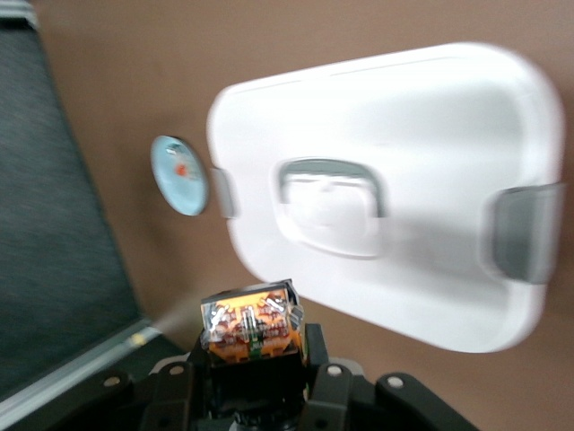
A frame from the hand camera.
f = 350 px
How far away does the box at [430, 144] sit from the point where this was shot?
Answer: 0.235 metres
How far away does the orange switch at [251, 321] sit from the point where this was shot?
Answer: 0.129 metres
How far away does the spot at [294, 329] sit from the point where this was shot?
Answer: 0.130 metres
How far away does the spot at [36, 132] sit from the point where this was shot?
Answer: 1.161 metres
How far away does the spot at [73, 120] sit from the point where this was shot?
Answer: 1.164 metres
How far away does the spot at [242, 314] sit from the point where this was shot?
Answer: 0.130 metres
